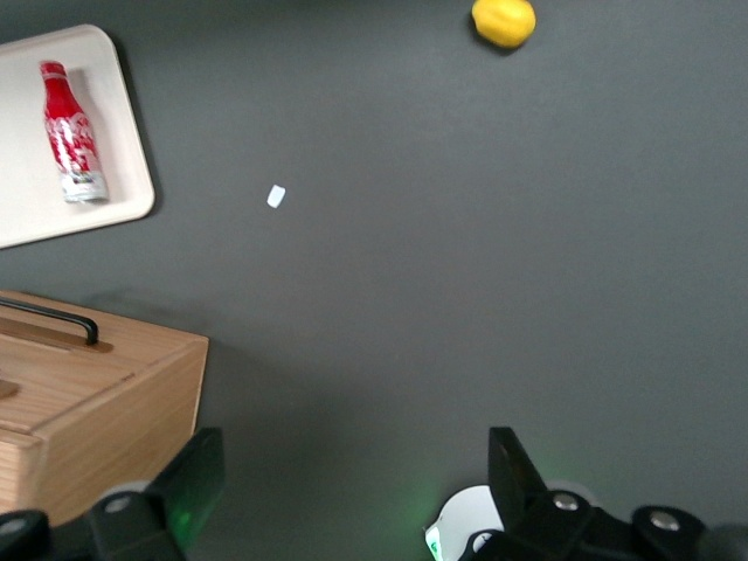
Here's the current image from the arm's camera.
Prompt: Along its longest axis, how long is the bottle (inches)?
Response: 7.5 inches

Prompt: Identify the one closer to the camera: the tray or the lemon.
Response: the lemon

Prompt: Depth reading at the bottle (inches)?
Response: 23.9 inches

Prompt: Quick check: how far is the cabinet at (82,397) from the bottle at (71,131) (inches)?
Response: 15.0 inches

